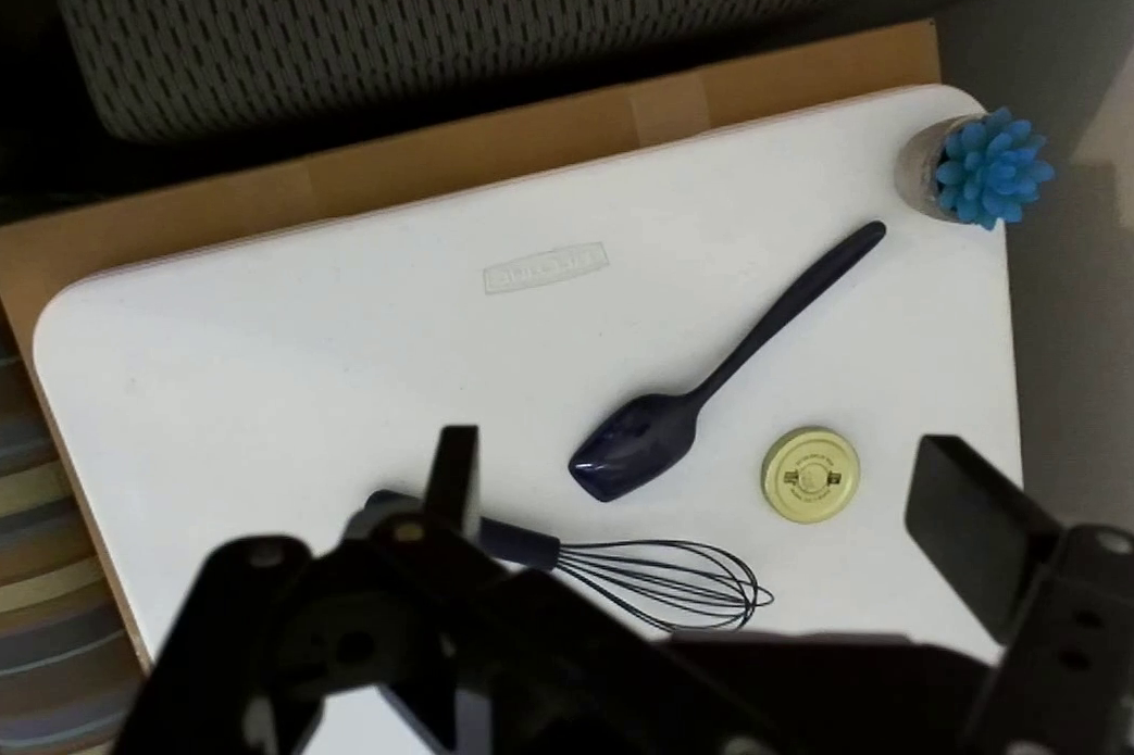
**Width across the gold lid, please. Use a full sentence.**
The width of the gold lid is 0.066 metres.

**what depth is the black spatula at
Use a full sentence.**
The camera sees the black spatula at a depth of 0.502 metres.

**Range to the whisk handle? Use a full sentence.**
The distance from the camera to the whisk handle is 0.508 metres.

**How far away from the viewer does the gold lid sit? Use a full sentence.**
The picture puts the gold lid at a depth of 0.533 metres.

